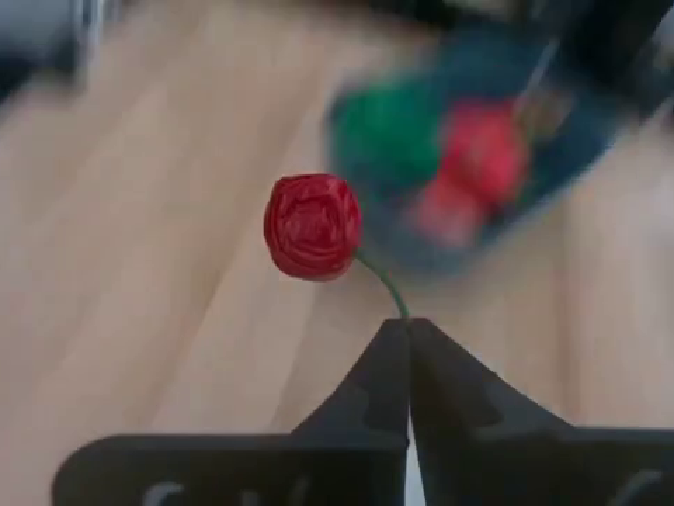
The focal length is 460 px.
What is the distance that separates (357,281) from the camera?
0.231m

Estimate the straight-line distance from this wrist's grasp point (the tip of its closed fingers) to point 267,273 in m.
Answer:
0.129

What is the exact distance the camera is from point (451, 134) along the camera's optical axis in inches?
9.36

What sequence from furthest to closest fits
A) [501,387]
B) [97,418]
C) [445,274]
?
1. [445,274]
2. [97,418]
3. [501,387]

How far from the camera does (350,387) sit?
0.232 ft

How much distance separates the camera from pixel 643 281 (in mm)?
261

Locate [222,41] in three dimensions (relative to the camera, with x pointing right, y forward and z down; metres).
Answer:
(-0.079, 0.324, -0.148)

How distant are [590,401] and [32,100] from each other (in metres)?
0.338

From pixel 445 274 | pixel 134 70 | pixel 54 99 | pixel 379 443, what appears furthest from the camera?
pixel 134 70

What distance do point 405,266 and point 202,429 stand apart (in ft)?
0.397

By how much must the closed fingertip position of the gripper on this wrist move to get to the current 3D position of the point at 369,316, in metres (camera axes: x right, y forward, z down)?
(-0.001, 0.113, 0.012)

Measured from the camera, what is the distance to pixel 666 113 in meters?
0.367

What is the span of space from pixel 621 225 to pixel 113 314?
29.6 centimetres

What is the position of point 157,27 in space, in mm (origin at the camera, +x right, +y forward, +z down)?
(-123, 321, -155)

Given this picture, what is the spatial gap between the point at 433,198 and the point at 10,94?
24.3cm

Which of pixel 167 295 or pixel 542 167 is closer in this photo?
pixel 167 295

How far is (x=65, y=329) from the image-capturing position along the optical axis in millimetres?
198

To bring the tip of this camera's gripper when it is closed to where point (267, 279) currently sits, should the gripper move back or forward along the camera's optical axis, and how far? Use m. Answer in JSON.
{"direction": "forward", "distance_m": 0.116}

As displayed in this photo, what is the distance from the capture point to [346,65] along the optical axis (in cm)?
33.1

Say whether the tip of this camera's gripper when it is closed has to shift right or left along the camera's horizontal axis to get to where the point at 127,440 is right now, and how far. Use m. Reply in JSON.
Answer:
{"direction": "left", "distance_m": 0.034}

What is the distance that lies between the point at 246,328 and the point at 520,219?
140 millimetres

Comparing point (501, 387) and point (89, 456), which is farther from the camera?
point (501, 387)

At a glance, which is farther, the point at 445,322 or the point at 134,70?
the point at 134,70

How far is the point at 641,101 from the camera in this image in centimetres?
37.0

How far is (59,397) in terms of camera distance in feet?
0.600

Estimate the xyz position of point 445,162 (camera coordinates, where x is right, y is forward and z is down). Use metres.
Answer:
(0.055, 0.227, -0.045)

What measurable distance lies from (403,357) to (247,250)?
16.1 cm
